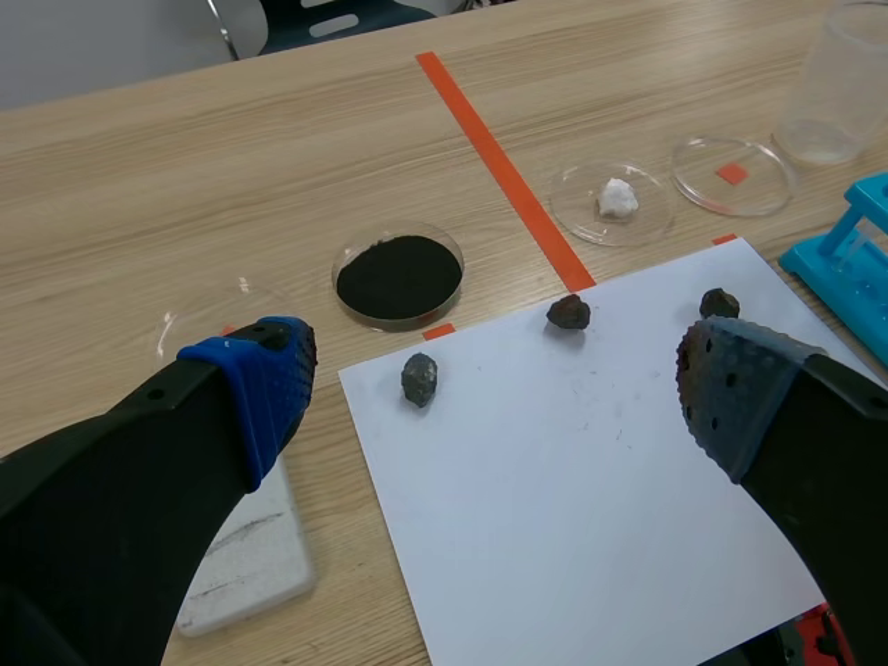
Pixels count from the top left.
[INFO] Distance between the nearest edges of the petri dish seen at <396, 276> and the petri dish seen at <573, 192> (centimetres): 8.1 cm
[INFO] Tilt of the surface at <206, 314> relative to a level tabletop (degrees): 0°
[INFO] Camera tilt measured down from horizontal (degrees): 54°
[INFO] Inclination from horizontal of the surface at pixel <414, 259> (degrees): 2°
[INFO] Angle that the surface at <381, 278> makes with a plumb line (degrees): 88°
